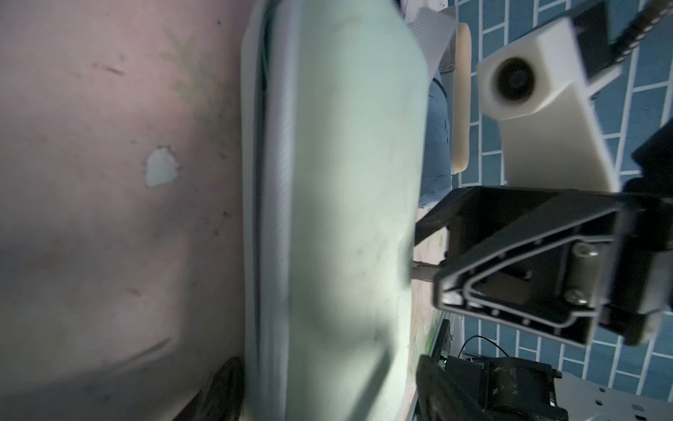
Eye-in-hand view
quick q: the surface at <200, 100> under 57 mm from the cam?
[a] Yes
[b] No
b
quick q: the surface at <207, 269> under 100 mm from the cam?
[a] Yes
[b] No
a
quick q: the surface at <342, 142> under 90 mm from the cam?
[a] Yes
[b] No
a
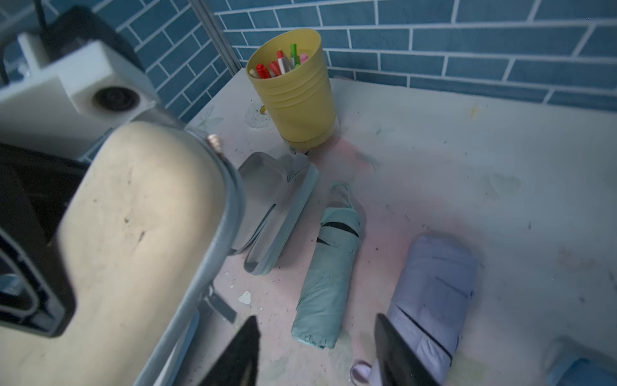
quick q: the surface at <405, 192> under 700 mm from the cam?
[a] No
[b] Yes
b
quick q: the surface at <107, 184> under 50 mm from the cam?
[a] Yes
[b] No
b
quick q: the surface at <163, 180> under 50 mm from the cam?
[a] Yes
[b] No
b
